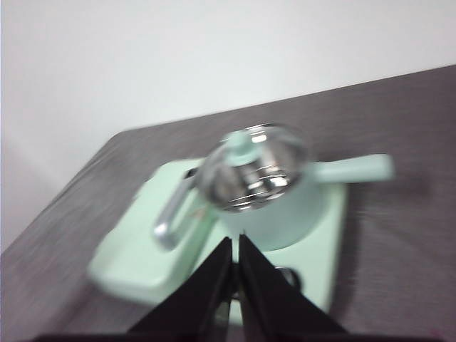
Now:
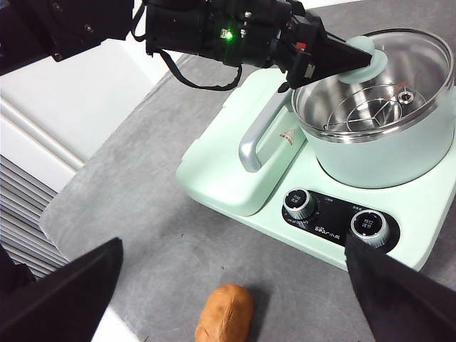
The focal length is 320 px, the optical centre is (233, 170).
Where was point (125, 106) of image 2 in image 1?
[26, 214]
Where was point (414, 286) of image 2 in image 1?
on the gripper
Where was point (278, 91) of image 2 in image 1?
[186, 178]
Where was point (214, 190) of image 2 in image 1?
[131, 278]
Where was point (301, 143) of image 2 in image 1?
[211, 220]
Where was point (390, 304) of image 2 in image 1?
on the gripper
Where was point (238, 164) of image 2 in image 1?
[152, 247]
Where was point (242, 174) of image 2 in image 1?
[158, 255]
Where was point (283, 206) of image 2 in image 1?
hidden
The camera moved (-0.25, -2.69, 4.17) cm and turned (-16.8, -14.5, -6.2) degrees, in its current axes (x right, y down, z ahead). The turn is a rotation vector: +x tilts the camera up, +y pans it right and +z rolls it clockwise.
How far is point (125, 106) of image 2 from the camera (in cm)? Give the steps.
Match in image 1: (26, 214)
Lens distortion: small
With the camera's turn undone = (26, 214) rotated by (16.8, 14.5, 6.2) degrees = (127, 103)
Shift in y = 103 - 106 = -3 px, too small to triangulate
Depth by eye ≈ 154.6 cm
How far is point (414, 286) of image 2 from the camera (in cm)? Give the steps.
Match in image 1: it moves with the camera, so can't triangulate
Depth by eye ≈ 8.4 cm
